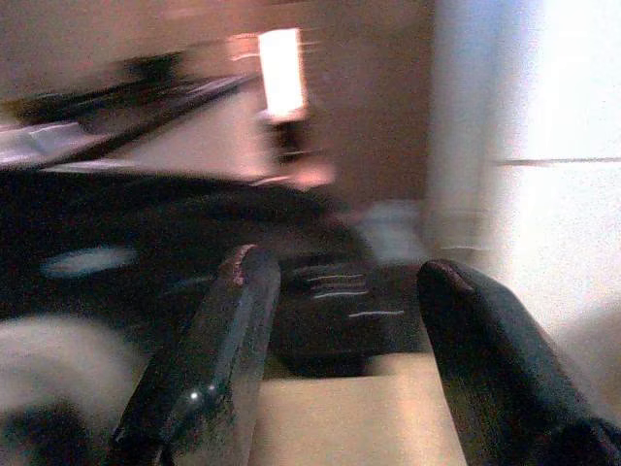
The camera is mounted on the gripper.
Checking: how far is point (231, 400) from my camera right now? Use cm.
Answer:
6.3cm or so.
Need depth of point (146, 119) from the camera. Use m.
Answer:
0.857m.
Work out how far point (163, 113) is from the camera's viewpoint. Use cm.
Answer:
Roughly 86.2cm from the viewpoint.
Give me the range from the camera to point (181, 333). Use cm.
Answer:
Looks like 6.7cm.
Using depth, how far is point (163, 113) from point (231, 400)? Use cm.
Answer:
90.6cm or so.
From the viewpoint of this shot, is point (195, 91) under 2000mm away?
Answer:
Yes
